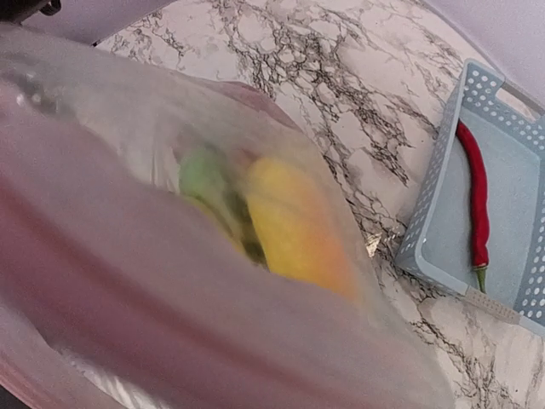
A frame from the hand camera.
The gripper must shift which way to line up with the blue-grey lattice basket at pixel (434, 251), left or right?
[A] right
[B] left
A
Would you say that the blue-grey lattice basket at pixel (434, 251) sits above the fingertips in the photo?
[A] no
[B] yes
B
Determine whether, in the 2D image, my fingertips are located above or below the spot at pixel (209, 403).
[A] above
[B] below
A
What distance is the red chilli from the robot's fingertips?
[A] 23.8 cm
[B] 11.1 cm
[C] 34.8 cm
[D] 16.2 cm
C
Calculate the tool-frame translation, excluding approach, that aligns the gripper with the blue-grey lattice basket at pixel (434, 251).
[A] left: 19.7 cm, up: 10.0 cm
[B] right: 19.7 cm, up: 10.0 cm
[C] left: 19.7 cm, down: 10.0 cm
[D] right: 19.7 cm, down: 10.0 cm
D
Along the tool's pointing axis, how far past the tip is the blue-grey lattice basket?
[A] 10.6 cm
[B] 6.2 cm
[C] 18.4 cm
C
